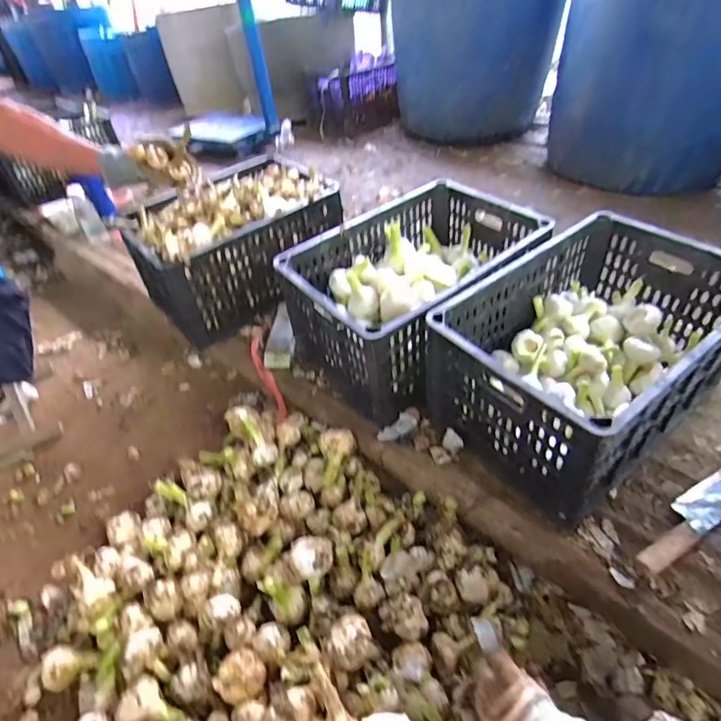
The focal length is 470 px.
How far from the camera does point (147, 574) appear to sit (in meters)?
0.734

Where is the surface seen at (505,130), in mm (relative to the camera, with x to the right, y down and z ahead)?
(652, -1036, 2096)

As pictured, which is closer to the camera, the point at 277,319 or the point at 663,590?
the point at 663,590

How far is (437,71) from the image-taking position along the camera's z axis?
193.3 cm

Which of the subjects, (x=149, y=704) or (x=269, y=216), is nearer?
(x=149, y=704)

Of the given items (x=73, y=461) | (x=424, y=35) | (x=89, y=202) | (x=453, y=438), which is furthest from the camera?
(x=424, y=35)

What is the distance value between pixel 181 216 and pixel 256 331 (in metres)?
0.318

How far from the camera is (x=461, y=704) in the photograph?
1.930ft

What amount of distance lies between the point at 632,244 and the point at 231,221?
0.827 m

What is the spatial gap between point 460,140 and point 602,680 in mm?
2085

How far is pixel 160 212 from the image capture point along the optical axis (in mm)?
1113

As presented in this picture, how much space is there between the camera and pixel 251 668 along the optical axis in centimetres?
63.0

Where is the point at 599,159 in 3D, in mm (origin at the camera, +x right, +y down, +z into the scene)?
(859, -724, 1676)

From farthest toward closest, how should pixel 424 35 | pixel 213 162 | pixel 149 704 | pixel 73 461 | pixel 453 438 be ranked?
pixel 213 162 > pixel 424 35 > pixel 73 461 > pixel 453 438 > pixel 149 704

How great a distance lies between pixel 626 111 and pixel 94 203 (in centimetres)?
178.7

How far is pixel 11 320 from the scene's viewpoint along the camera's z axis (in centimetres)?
90.8

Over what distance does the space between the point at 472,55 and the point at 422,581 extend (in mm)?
1849

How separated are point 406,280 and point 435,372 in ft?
0.659

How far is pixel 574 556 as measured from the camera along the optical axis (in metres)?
0.663

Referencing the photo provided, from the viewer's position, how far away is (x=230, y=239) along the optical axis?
100.3 centimetres

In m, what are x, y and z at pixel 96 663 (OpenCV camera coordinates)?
(-0.383, 0.440, 0.676)

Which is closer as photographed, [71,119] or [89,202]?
[89,202]

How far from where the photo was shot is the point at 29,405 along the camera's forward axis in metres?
1.174
